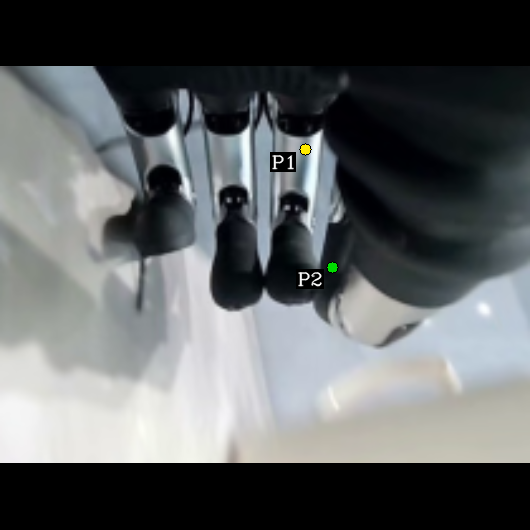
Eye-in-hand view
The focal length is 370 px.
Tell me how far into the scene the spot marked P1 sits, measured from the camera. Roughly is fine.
Approximately 13 centimetres
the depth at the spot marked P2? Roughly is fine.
Approximately 12 centimetres
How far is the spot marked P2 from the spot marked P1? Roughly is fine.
Approximately 4 centimetres
